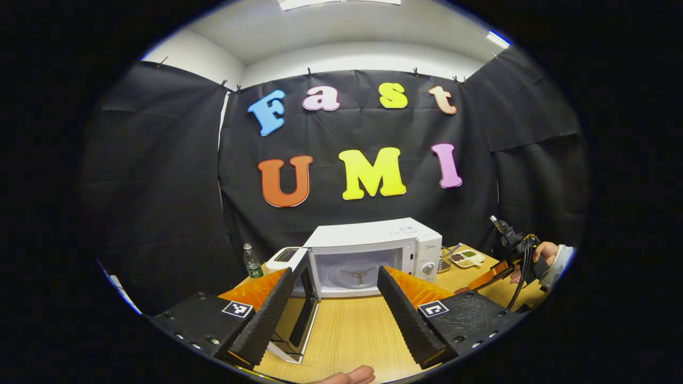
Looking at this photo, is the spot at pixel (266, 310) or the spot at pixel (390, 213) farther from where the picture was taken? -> The spot at pixel (390, 213).
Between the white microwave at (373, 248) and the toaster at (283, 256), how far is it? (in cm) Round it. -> ~34 cm.
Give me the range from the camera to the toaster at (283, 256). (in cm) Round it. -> ~57 cm.
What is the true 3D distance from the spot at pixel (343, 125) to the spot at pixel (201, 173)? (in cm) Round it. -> ~88 cm.
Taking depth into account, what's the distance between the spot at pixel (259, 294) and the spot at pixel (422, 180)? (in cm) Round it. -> ~97 cm.
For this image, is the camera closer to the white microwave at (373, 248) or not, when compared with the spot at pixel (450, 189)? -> Yes.
